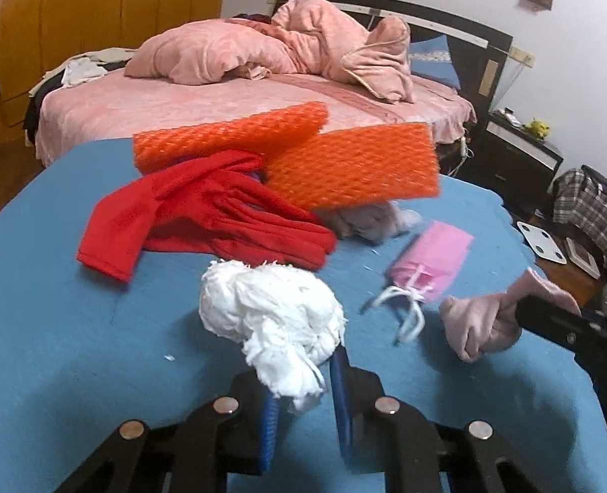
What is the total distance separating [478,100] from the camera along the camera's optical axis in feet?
5.290

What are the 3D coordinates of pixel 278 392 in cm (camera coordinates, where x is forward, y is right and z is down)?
(8.4, -0.7, 4.3)

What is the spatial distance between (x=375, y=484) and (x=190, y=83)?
94.3 cm

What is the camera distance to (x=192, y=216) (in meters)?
0.181

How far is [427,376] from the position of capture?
15.4cm

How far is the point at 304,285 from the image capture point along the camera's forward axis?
0.336 ft

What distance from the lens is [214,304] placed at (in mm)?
100

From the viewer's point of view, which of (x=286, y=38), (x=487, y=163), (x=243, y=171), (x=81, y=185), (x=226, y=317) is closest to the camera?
(x=226, y=317)

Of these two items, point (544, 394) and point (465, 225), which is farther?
point (465, 225)

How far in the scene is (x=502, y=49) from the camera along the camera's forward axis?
4.479 ft

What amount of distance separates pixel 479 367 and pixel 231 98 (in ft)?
2.378

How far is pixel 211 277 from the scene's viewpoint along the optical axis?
0.105 metres

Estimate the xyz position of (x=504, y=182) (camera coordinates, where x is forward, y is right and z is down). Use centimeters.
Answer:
(149.2, 115.8, -39.9)

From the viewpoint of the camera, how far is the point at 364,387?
0.084 meters

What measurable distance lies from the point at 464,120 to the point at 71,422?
6.198ft

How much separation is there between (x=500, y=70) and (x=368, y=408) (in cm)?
219.4

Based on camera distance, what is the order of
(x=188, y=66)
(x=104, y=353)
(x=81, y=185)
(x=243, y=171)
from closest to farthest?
(x=104, y=353) < (x=243, y=171) < (x=81, y=185) < (x=188, y=66)

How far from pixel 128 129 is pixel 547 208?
2181mm

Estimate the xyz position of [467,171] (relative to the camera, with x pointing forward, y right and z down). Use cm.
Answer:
(162.2, 97.3, -46.4)

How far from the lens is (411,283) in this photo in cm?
18.4

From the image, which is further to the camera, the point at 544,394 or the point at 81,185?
the point at 81,185

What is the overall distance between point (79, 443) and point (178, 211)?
144 millimetres

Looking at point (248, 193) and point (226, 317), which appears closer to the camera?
point (226, 317)
